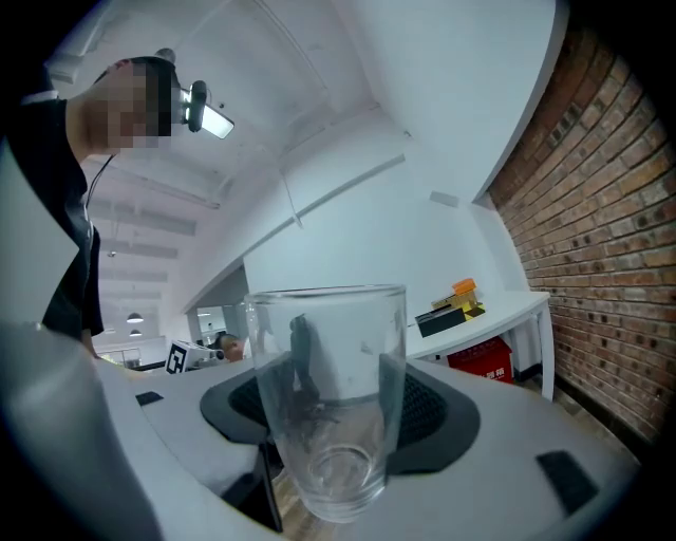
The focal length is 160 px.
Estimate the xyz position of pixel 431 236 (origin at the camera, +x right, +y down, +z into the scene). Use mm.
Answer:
(734, -286, 1139)

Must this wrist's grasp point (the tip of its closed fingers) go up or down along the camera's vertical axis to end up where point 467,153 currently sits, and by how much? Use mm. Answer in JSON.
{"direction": "up", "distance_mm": 744}

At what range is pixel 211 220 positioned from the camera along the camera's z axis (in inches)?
96.89

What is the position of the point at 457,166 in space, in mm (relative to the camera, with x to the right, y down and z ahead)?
(807, -715, 809)

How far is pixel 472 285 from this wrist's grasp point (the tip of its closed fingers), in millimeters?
1207

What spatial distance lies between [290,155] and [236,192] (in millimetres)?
1143

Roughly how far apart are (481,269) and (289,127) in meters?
2.586

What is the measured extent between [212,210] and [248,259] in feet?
5.415

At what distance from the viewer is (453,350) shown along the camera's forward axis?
558 mm

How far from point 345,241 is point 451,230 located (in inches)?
35.04

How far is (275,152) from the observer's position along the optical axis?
181.1 centimetres

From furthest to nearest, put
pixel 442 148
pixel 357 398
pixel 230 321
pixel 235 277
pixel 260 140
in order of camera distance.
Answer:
1. pixel 230 321
2. pixel 235 277
3. pixel 260 140
4. pixel 442 148
5. pixel 357 398

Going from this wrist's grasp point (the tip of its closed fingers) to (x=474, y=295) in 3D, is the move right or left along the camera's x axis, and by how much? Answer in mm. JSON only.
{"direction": "right", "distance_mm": 936}

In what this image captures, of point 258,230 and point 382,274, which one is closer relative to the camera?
point 382,274

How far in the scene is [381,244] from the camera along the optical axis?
4.254ft

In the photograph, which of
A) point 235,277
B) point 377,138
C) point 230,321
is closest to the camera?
point 377,138

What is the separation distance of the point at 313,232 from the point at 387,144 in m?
1.154

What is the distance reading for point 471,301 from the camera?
83.4 cm

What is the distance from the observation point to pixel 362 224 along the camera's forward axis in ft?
4.508

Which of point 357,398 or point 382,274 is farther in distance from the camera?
point 382,274

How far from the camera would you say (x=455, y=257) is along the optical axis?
41.50 inches

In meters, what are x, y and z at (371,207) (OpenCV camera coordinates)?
(0.295, -0.579, 1.353)

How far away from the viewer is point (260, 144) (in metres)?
1.455

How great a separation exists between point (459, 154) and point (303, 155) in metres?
1.656

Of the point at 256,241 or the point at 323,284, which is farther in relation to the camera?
the point at 256,241

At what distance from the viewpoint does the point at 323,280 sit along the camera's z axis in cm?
148.6

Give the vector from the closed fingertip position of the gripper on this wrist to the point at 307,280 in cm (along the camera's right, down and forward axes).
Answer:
(-29.4, 2.9, 145.1)
